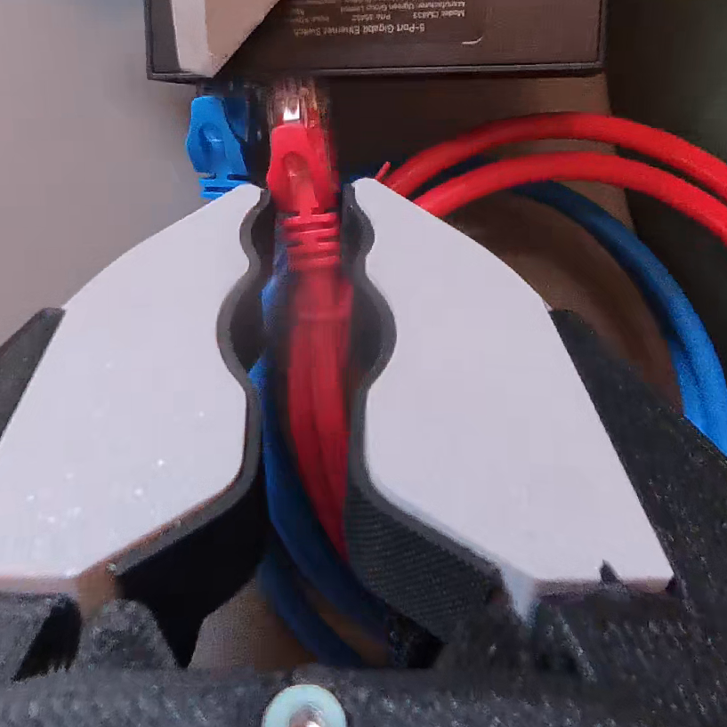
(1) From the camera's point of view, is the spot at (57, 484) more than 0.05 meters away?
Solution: yes
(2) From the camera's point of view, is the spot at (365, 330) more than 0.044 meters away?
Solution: yes
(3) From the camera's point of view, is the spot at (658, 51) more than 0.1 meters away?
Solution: yes
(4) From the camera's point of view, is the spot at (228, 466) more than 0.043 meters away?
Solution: yes
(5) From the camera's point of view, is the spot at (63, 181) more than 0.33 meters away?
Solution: no
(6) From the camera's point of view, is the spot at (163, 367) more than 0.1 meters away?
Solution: no
